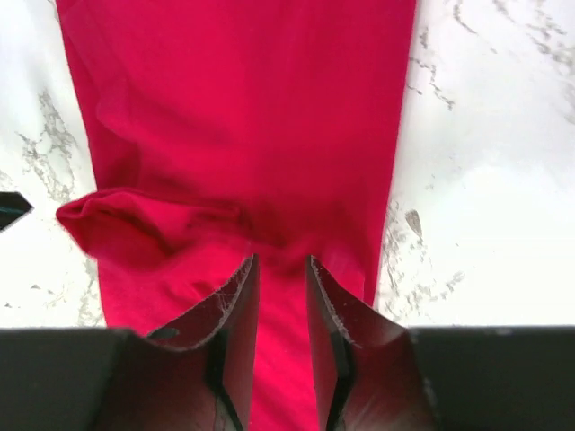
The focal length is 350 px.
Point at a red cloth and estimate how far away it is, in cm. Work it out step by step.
Pixel: (243, 118)
Edge pixels: (57, 215), (384, 215)
Apparent span = 384 - 57 = 327 px
True span ≈ 20.2 cm
Depth = focal length × true span / apparent span = 350 × 20.2 / 327 = 21.6 cm
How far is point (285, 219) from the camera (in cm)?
21.3
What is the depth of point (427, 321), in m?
0.206
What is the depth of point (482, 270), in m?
0.187
